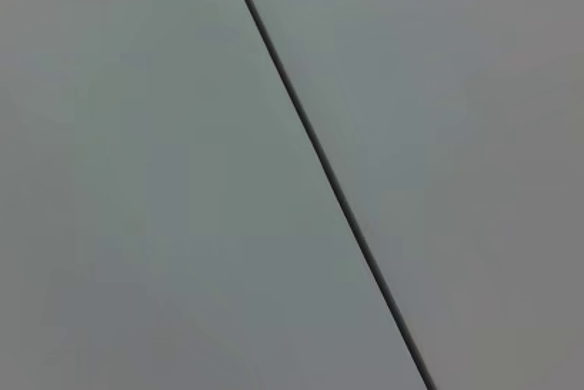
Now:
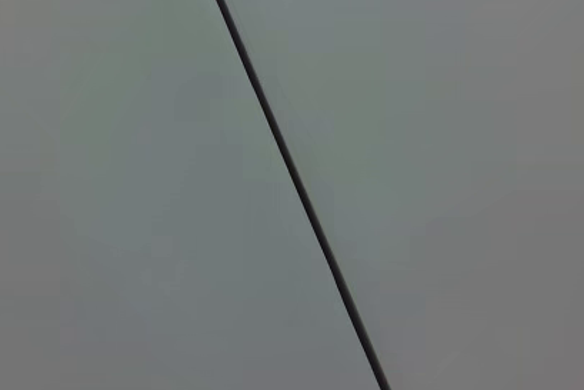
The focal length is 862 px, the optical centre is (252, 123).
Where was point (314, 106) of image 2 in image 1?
[299, 14]
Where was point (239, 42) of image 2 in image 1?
out of view
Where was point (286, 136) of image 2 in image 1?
[273, 42]
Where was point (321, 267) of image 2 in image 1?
[309, 156]
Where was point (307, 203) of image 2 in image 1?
[295, 101]
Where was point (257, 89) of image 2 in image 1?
[246, 0]
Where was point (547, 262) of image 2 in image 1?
[508, 143]
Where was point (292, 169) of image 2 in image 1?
[279, 71]
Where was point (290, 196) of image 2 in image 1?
[279, 95]
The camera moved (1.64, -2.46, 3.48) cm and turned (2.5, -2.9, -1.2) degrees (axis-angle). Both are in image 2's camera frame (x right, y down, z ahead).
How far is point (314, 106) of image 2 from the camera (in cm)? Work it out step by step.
Match in image 1: (299, 14)
Lens distortion: small
Corrected for the turn = (299, 14) rotated by (-2.5, 2.9, 1.2) degrees = (344, 53)
Parallax in y = 53 - 106 = -53 px
Pixels from centre = 53 - 123 = -70 px
Depth = (focal length * move down - pixels from centre * move ahead) / parallax = (862 * (-2.46) - (-70) * 3.48) / (-53) = (-2120.52 - (-243.6)) / (-53) = -1876.92 / (-53) = 35.4 cm
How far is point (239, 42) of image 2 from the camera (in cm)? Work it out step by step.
Match in image 1: out of view, so can't triangulate
Estimated depth ≈ 37.4 cm
